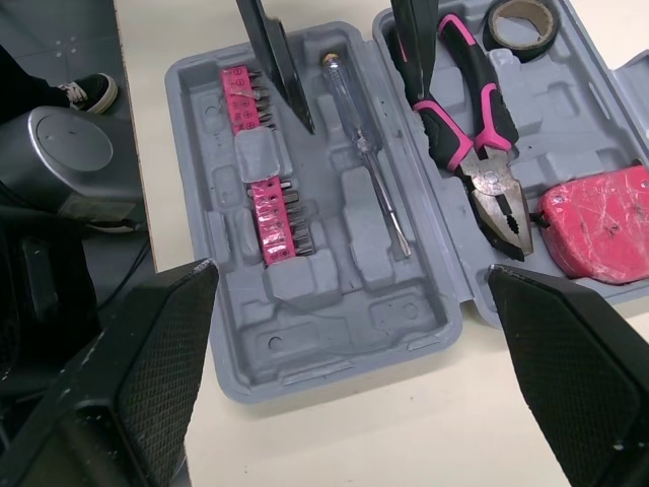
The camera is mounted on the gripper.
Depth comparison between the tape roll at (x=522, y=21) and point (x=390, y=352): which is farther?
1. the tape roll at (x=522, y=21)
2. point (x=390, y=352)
1.
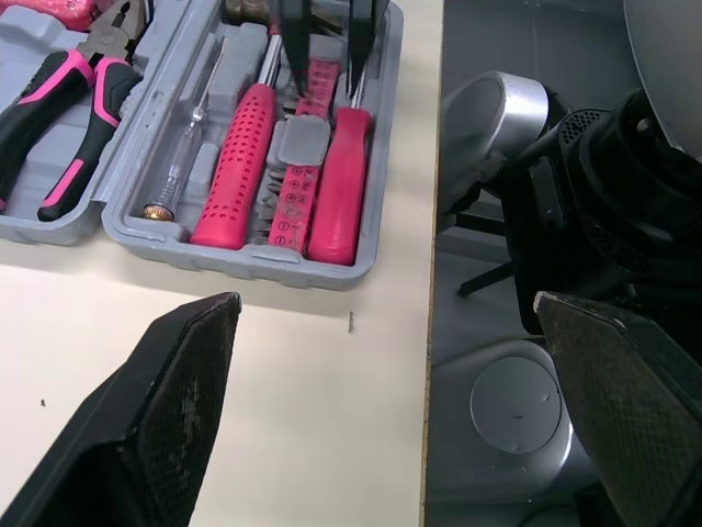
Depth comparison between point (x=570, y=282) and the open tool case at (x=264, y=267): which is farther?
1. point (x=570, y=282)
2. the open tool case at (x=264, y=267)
1.
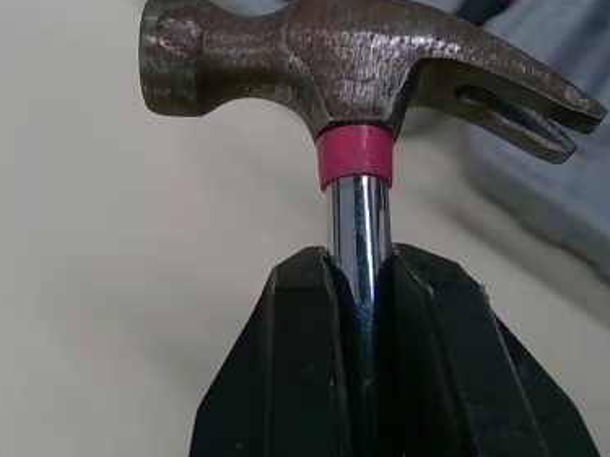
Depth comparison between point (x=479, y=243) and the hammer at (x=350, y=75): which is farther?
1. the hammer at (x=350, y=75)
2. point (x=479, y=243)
2.
